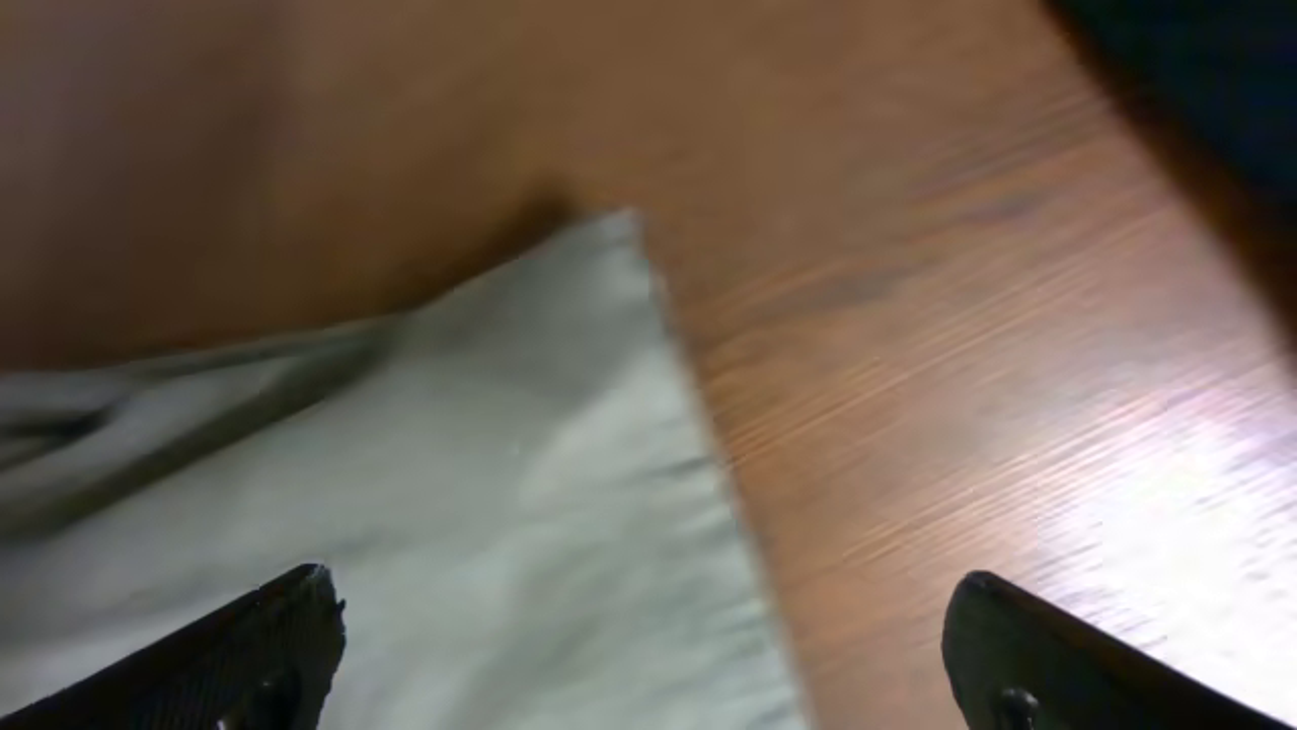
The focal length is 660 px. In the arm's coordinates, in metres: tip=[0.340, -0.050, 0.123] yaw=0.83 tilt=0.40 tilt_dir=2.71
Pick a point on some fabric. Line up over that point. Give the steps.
Fabric: pixel (452, 449)
Spot straight below the gripper: (694, 444)
Offset right in the image ~ -0.089 m
Offset up in the image ~ -0.004 m
Image right, in the arm's axes = (cos(yaw), sin(yaw)) = (cos(0.83), sin(0.83)) = (0.675, 0.738)
Image up, in the arm's axes = (-sin(yaw), cos(yaw)) = (-0.738, 0.675)
Move = offset right * image right + offset up * image up = -0.089 * (0.675, 0.738) + (-0.004) * (-0.738, 0.675) = (-0.057, -0.068) m
New position = tip + move = (0.340, -0.050) + (-0.057, -0.068) = (0.283, -0.118) m
Length of the move = sqrt((-0.057)**2 + (-0.068)**2) = 0.089 m
Already lined up (within 0.02 m)? 0.089 >= 0.02, so no
